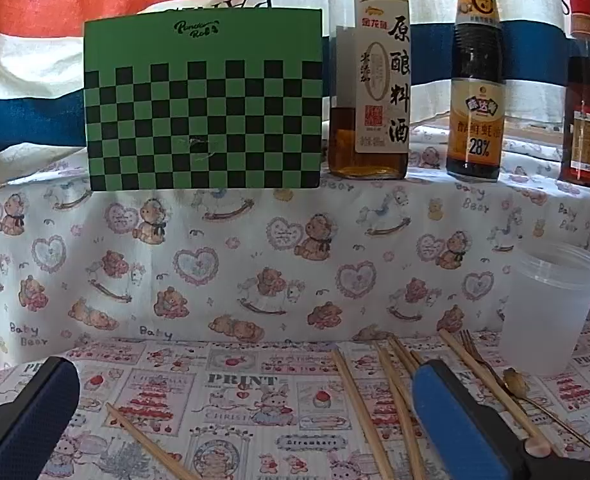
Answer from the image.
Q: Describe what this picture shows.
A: A gripper's fingers reach over a table with a patterned cloth, with utensils lying on it and other items set along a raised ledge behind.
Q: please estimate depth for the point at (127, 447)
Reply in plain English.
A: 20.6 cm from the camera.
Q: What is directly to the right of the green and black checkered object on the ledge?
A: A bottle with a large pale label bearing dark Chinese characters is directly to its right.
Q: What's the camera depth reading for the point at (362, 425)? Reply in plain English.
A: Estimated at 24.6 cm.
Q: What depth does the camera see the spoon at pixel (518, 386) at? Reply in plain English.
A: The spoon at pixel (518, 386) sits about 26.9 cm away.
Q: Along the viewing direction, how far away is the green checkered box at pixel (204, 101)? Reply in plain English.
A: Somewhere near 25.6 cm.
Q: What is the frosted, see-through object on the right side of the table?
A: It is a plastic cup or tub.
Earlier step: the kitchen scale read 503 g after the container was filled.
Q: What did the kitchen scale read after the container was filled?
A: The kitchen scale read 503 g.
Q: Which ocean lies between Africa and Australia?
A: The Indian Ocean lies between Africa and Australia.
